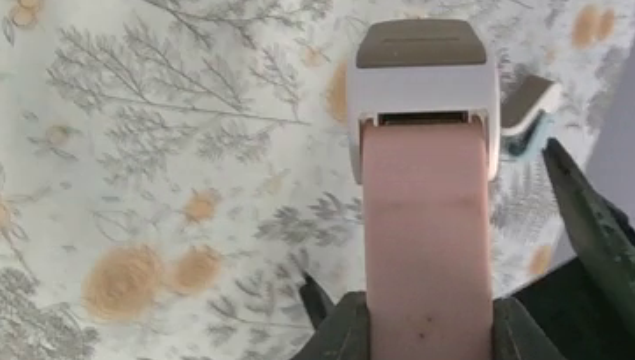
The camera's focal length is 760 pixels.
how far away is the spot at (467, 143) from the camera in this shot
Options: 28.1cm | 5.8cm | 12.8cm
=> 12.8cm
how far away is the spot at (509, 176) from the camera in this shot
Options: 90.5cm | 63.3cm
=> 63.3cm
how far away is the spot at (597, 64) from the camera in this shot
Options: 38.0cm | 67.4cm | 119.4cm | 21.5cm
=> 67.4cm
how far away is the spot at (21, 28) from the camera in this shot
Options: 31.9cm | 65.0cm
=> 31.9cm
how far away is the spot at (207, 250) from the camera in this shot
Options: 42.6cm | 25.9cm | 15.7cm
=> 42.6cm
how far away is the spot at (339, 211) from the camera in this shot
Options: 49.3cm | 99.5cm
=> 49.3cm
